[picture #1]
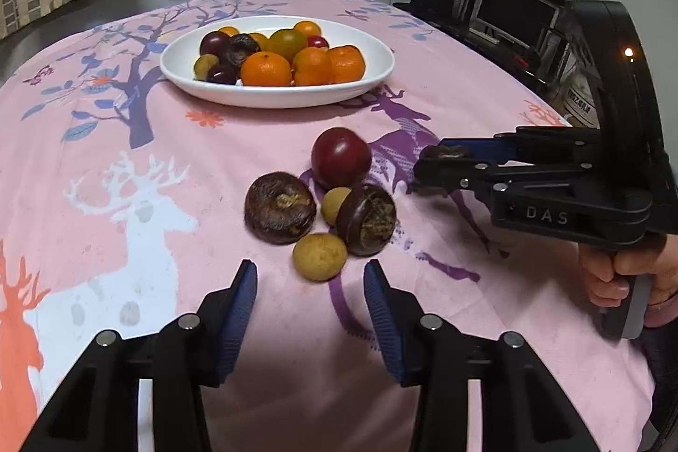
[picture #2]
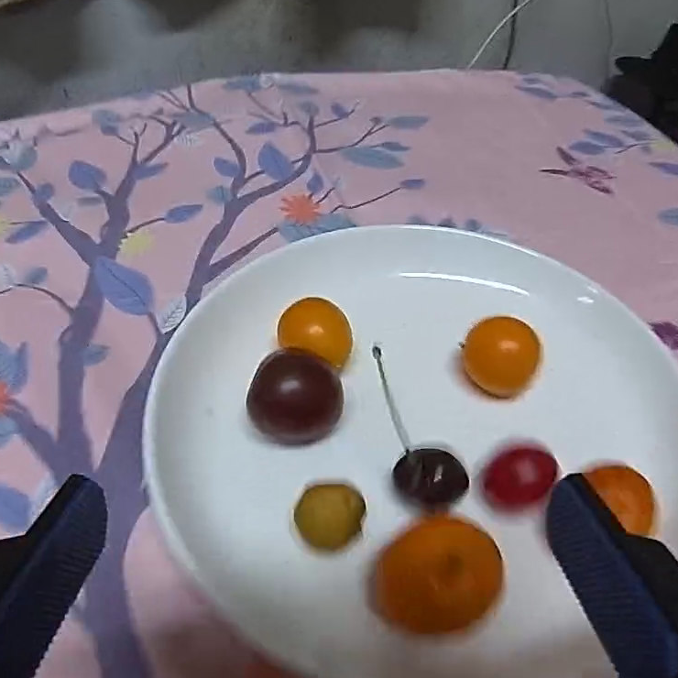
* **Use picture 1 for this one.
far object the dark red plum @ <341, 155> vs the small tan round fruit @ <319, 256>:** dark red plum
